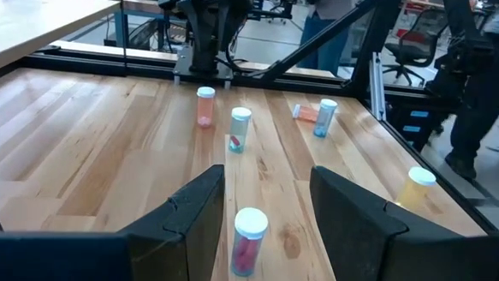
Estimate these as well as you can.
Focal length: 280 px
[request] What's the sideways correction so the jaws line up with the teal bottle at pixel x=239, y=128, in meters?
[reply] left by 0.023
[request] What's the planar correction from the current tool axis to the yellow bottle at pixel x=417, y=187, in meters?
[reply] right by 0.182 and down by 0.112
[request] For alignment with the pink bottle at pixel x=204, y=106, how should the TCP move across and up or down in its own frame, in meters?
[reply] left by 0.077 and down by 0.057
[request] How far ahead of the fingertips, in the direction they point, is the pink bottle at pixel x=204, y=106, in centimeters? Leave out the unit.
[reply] 32.2
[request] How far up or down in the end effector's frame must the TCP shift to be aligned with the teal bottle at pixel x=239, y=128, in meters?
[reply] down by 0.074
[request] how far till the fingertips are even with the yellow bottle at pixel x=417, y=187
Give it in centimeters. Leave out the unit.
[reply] 17.7
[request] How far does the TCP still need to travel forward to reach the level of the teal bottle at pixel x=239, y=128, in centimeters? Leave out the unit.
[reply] 26.7
